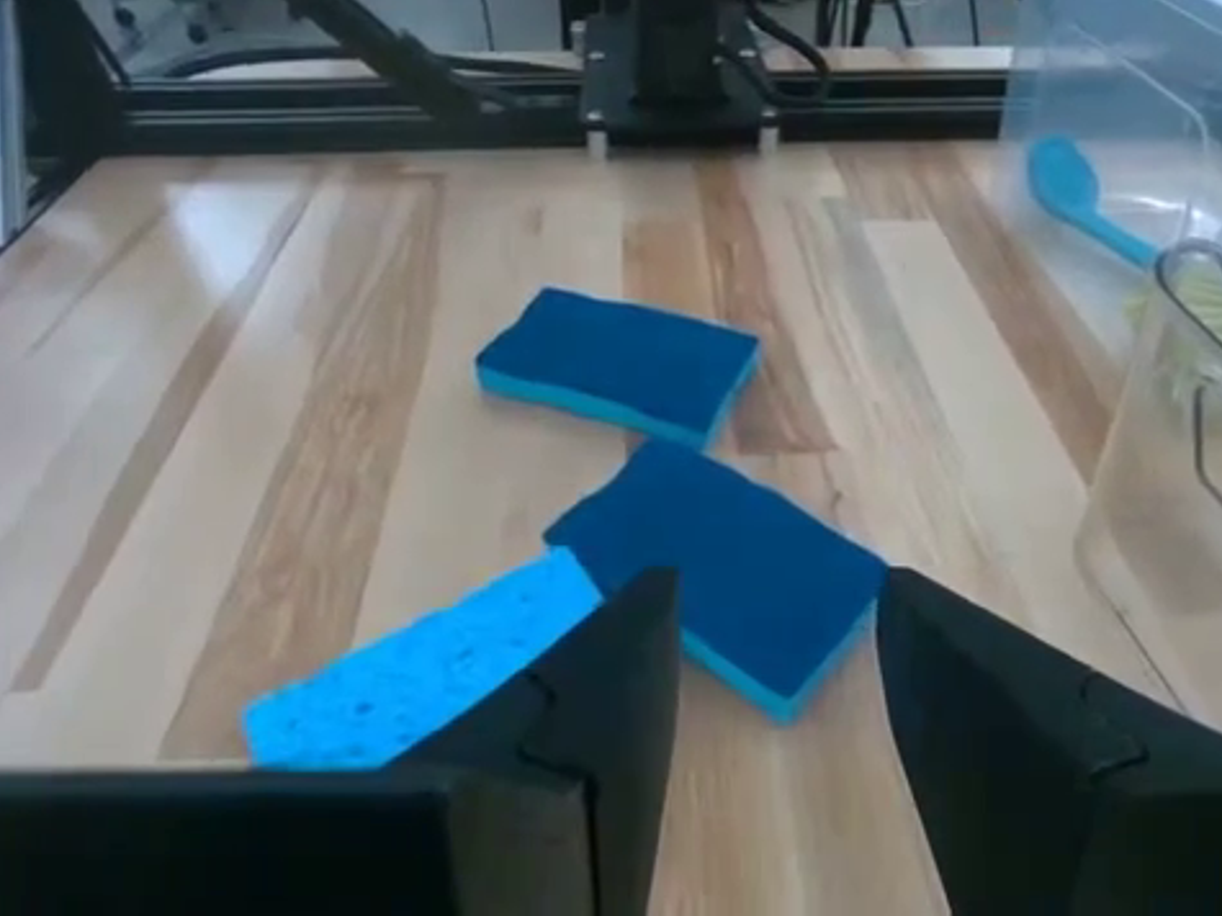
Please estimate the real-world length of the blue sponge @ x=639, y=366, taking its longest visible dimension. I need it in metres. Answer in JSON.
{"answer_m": 0.110}
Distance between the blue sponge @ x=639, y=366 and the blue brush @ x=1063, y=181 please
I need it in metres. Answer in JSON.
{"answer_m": 0.256}
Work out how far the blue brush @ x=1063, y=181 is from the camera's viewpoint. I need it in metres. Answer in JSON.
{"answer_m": 0.440}
